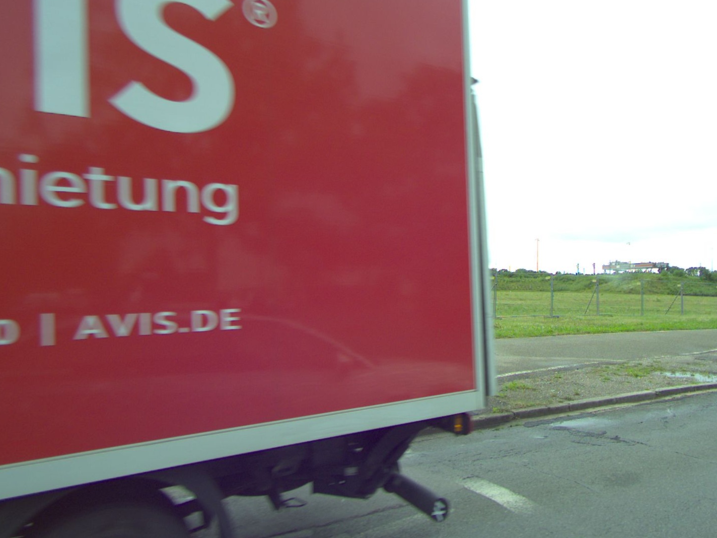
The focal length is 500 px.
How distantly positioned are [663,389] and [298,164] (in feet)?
25.7

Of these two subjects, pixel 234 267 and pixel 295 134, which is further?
pixel 295 134

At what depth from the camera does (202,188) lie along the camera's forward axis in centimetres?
193

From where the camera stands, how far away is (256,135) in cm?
203

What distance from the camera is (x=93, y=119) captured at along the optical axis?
1764mm

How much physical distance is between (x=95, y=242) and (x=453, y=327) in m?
1.60

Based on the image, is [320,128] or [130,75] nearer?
[130,75]

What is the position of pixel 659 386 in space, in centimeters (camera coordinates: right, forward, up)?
(476, 769, -179)

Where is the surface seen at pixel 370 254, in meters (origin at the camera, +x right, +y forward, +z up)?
(0.06, 2.27, 0.07)

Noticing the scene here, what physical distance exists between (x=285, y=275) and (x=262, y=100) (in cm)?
70

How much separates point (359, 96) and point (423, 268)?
2.69ft

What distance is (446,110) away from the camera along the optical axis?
8.16 ft

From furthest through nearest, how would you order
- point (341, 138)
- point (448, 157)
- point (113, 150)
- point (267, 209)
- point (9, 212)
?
point (448, 157) → point (341, 138) → point (267, 209) → point (113, 150) → point (9, 212)

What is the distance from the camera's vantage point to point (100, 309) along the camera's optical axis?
176cm

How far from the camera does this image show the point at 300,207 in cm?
211

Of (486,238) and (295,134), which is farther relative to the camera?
(486,238)

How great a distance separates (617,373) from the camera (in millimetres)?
8529

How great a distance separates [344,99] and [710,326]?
65.6ft

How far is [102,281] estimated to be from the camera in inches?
69.5

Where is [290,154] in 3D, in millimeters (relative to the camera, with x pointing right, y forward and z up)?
(-286, 2105, 463)

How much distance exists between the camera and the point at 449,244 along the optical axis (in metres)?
2.47

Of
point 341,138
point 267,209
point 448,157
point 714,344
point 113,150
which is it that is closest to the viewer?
point 113,150

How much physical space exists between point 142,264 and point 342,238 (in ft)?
2.69
